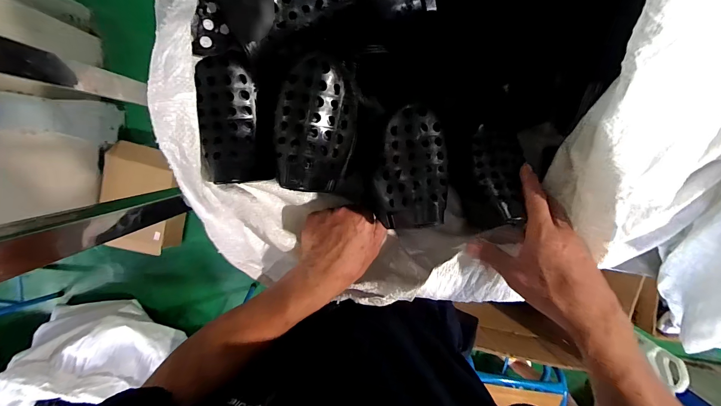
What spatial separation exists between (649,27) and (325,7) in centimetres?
25.6

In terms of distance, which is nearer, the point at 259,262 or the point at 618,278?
the point at 259,262

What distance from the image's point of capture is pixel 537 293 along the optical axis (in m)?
0.313

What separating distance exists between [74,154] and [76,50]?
39.2 centimetres

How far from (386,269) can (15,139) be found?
1226mm

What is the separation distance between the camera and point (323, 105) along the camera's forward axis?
30.0cm

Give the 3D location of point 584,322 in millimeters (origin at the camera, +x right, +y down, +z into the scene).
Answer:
(201, 107, 289)

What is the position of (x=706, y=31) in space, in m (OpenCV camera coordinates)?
(0.251, -0.125, 0.234)

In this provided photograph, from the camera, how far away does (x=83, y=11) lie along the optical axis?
1.236 meters

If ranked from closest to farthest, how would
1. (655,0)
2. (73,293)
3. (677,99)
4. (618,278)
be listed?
1. (655,0)
2. (677,99)
3. (618,278)
4. (73,293)

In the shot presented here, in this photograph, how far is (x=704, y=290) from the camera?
42.4 centimetres

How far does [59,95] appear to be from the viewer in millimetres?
1033

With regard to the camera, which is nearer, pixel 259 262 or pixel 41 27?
pixel 259 262

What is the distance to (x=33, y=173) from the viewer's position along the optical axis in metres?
1.083

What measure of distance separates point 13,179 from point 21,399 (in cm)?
71.4

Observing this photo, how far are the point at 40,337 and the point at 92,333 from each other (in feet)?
1.084

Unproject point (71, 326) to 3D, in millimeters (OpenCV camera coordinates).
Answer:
(-1093, 468, 1220)

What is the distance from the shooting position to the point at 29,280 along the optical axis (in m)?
1.341

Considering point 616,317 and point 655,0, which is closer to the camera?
point 655,0

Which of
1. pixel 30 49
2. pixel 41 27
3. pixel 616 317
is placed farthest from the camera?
pixel 41 27

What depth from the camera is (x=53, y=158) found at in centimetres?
110.8

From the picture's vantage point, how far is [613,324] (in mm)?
293

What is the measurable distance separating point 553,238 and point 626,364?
0.122m
